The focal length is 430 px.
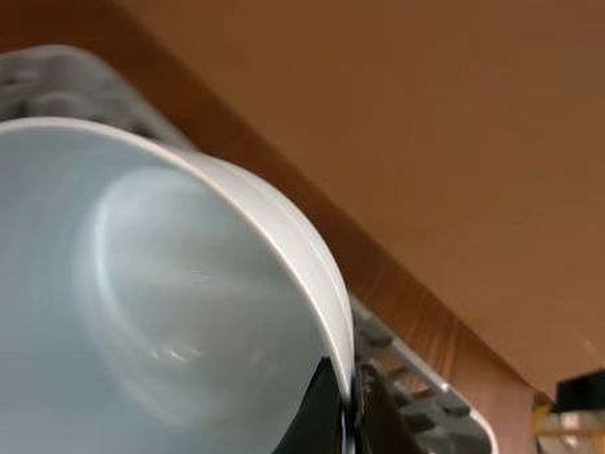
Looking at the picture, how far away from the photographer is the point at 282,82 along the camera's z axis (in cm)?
51.4

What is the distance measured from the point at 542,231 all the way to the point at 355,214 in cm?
22.8

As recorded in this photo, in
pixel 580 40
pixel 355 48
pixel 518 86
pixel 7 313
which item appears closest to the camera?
pixel 7 313

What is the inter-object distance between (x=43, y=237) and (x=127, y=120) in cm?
26.8

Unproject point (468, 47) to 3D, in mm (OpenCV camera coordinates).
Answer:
(154, -167, 387)

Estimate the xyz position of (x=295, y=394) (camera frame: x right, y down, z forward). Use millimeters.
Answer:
(-2, 55, 142)

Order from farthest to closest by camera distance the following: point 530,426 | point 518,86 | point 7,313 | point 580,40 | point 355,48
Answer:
point 530,426 > point 355,48 > point 518,86 > point 580,40 > point 7,313

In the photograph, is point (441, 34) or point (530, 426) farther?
point (530, 426)

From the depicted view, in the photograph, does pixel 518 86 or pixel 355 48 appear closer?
pixel 518 86

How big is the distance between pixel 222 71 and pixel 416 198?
0.940ft

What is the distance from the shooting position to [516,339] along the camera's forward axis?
55.7 cm

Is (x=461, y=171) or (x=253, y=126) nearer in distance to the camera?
(x=461, y=171)

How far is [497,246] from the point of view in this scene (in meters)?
0.492

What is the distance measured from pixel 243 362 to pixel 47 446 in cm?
5.9

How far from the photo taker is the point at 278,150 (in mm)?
575

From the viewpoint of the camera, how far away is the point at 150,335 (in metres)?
0.153

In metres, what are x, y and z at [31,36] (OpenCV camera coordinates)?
(-0.283, -0.200, 0.482)

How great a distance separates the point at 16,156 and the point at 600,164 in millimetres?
448

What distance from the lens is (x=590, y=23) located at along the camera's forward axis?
32.7 centimetres

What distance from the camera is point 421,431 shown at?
0.398 metres

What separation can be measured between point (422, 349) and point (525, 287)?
14.7 cm

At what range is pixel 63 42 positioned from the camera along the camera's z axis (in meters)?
0.502

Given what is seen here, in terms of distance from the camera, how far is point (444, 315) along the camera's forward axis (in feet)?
1.887
